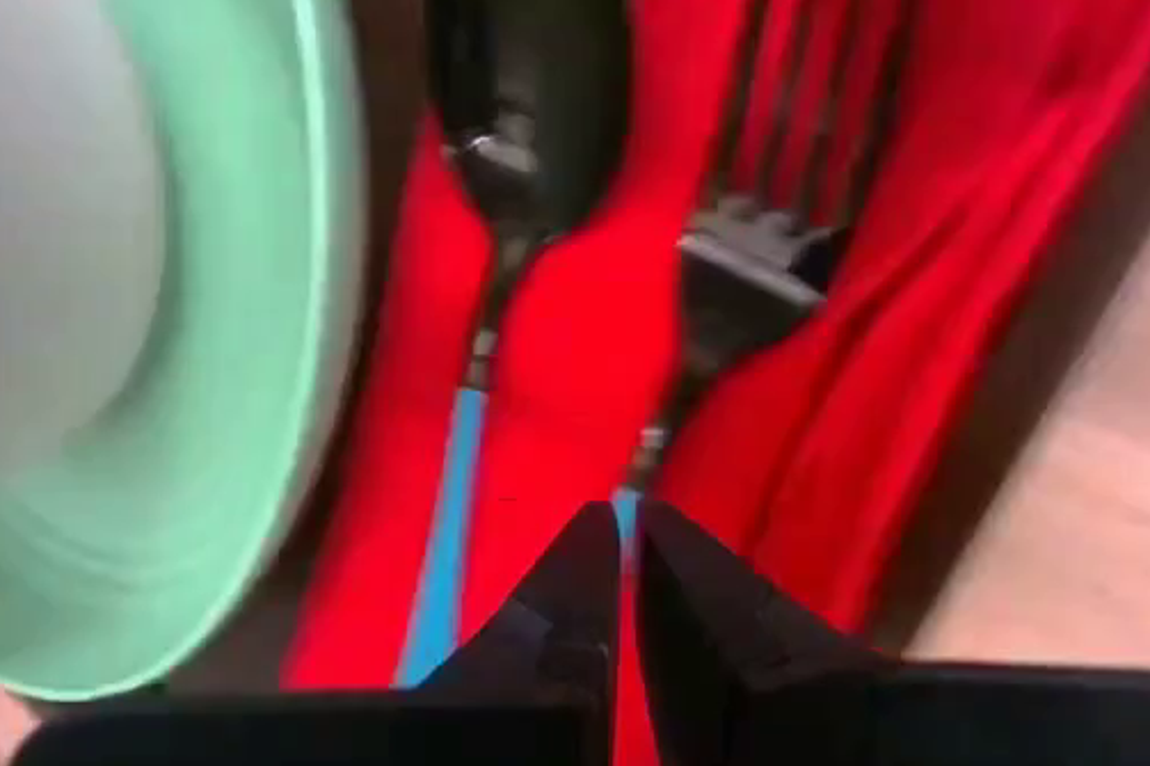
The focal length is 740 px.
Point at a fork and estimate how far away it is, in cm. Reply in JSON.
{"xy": [760, 250], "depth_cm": 11.2}
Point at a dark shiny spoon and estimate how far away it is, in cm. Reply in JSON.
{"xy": [526, 44], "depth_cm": 11.8}
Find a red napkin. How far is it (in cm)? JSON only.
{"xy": [801, 460], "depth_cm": 11.5}
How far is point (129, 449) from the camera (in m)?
0.199
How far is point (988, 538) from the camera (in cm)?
11.1
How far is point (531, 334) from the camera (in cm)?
13.4
